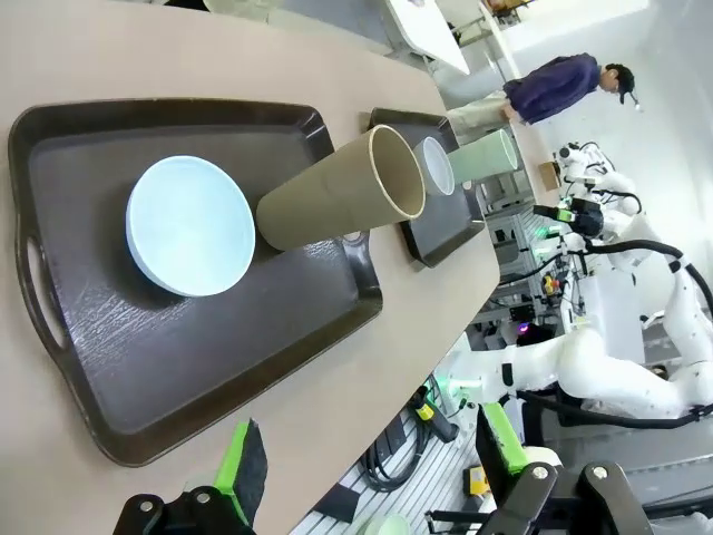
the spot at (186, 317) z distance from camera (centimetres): 33.2
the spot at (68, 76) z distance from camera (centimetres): 26.6
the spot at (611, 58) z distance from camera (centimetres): 389.9
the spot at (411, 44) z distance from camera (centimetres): 102.9
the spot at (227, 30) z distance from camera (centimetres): 43.5
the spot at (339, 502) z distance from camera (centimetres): 59.9
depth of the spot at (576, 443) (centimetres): 324.2
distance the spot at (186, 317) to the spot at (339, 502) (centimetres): 44.9
